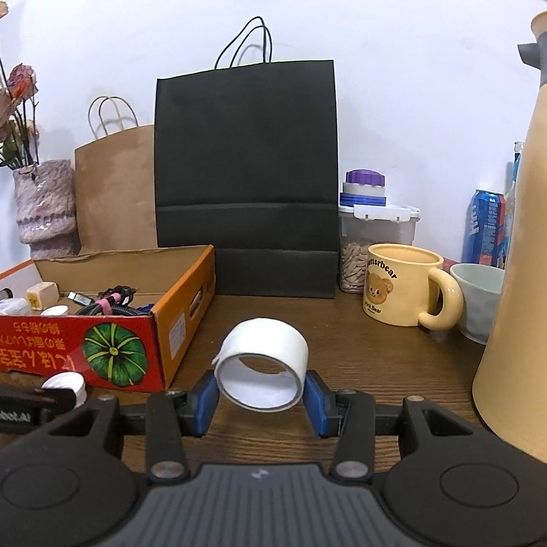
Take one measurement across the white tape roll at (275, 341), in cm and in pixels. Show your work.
Physical size ≈ 4.4 cm
Edges: (252, 410), (267, 318)
Size in pixels = √((267 − 252)² + (410 − 318)²) = 93 px
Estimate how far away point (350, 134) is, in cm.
43.9
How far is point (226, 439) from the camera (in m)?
0.19
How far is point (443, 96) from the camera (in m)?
0.38
